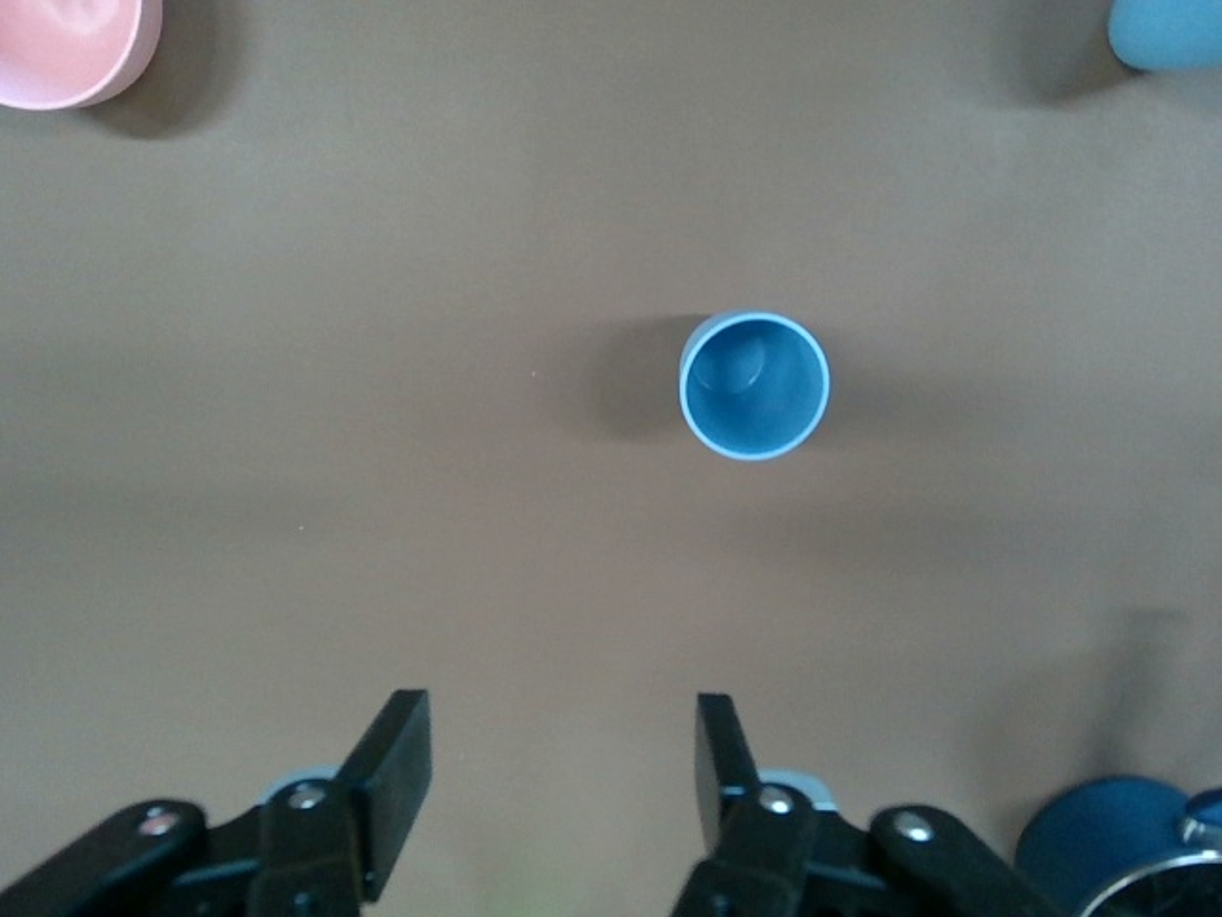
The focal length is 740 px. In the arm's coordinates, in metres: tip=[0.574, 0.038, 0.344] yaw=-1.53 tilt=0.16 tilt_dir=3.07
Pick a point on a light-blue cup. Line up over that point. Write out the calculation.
Light-blue cup: at (753, 367)
Spot straight below the gripper: (602, 411)
Error right in the image ≈ 0.100 m
Error up in the image ≈ 0.029 m
Image right, in the arm's axes = (cos(yaw), sin(yaw)) = (cos(-1.53), sin(-1.53)) = (0.041, -0.999)
Image up, in the arm's axes = (-sin(yaw), cos(yaw)) = (0.999, 0.041)
Move = error right × image right + error up × image up = 0.100 × (0.041, -0.999) + 0.029 × (0.999, 0.041) = (0.033, -0.099) m
New position = tip + move = (0.574, 0.038) + (0.033, -0.099) = (0.607, -0.061) m
Length of the move = √(0.033² + (-0.099)²) = 0.104 m
Lined up before moving (within 0.02 m)? 0.104 ≥ 0.02, so no
